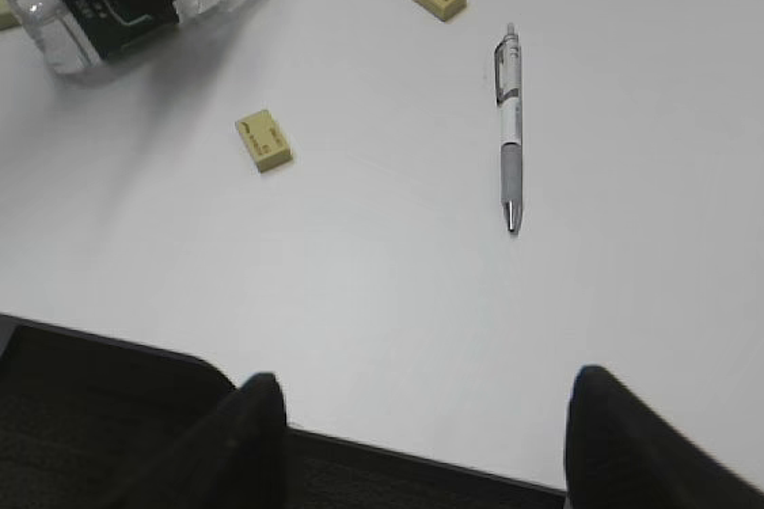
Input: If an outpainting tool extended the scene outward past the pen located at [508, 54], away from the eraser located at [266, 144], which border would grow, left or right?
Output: Right.
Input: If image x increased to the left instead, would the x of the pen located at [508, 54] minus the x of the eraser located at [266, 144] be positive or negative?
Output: Negative.
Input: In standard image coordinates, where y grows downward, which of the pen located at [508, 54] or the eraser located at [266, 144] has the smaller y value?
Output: The pen.
